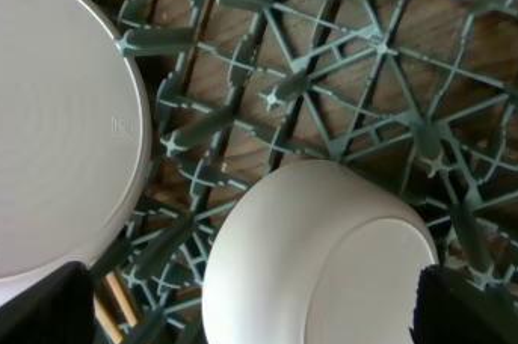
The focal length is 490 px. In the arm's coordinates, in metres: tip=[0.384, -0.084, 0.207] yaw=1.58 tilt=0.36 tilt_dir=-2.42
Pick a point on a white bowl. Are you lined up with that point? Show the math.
White bowl: pixel (322, 255)
Where the gripper would land: (335, 117)
Offset right in the image ≈ 0.005 m, after correcting for the viewing angle (in raw pixels, the point is left of the landing spot)
Offset up in the image ≈ -0.037 m
Image right, in the arm's axes = (cos(yaw), sin(yaw)) = (cos(1.58), sin(1.58)) = (-0.009, 1.000)
Image up, in the arm's axes = (-sin(yaw), cos(yaw)) = (-1.000, -0.009)
Move = offset right · image right + offset up · image up = 0.005 · (-0.009, 1.000) + (-0.037) · (-1.000, -0.009) = (0.037, 0.005) m
New position = tip + move = (0.384, -0.084) + (0.037, 0.005) = (0.421, -0.079) m
Distance to move = √(0.037² + 0.005²) = 0.037 m
Lined up (within 0.02 m)? 0.037 ≥ 0.02, so no
